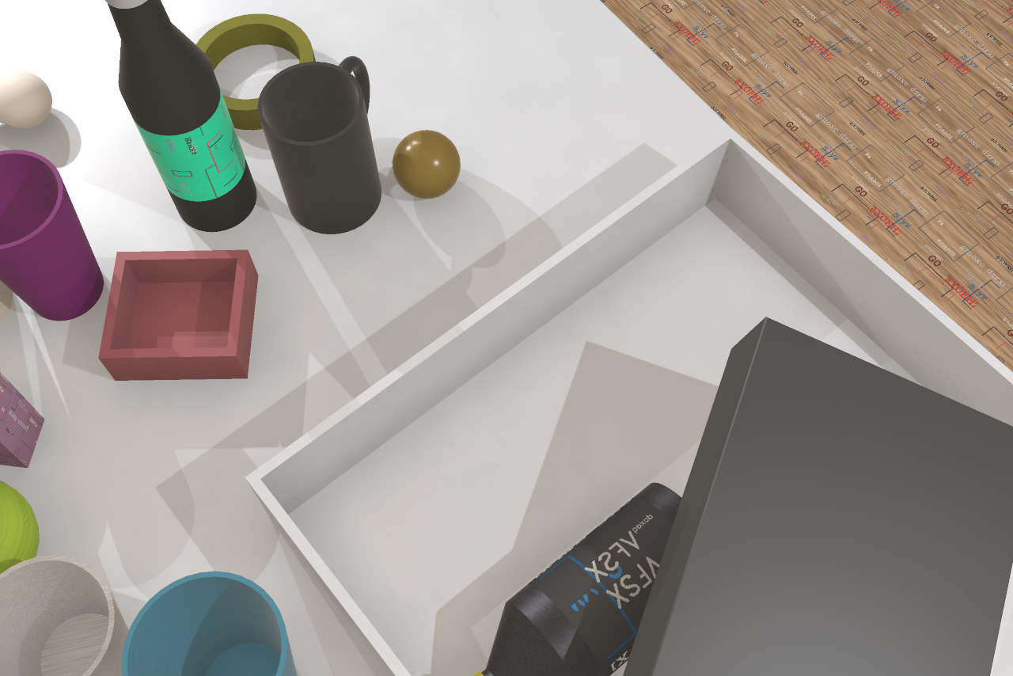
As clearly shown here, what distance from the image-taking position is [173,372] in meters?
0.78

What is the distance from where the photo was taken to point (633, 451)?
75.4 cm

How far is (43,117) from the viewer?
87.5 centimetres

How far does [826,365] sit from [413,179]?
32.8 centimetres

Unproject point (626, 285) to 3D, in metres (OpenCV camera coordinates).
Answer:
(0.085, -0.038, 0.812)

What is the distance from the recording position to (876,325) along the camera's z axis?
30.46 inches

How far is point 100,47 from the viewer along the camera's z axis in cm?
92.7

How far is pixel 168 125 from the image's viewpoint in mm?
731

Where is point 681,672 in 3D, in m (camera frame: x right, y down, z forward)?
(0.088, 0.167, 0.570)

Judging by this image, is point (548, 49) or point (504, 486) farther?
point (548, 49)

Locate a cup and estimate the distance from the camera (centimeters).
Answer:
(51,251), 73.3 centimeters

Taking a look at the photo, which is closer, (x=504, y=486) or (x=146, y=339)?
(x=504, y=486)

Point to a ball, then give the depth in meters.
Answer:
(426, 164), 0.812 meters

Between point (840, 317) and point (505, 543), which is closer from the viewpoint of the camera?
point (505, 543)

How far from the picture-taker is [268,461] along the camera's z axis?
0.68 meters

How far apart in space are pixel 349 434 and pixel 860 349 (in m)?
0.35

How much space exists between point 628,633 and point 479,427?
0.18 meters

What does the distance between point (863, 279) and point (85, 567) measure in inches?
20.32

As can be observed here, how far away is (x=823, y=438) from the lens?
2.066ft
